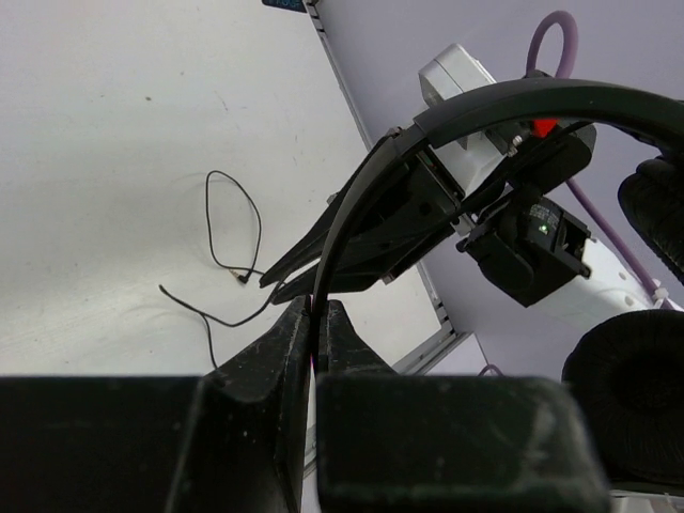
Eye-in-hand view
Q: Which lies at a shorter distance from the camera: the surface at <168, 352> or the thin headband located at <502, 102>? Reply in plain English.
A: I'd say the thin headband located at <502, 102>.
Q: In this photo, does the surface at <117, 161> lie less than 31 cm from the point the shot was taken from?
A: No.
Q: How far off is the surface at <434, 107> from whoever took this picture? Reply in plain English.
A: The surface at <434, 107> sits about 10.6 cm away.
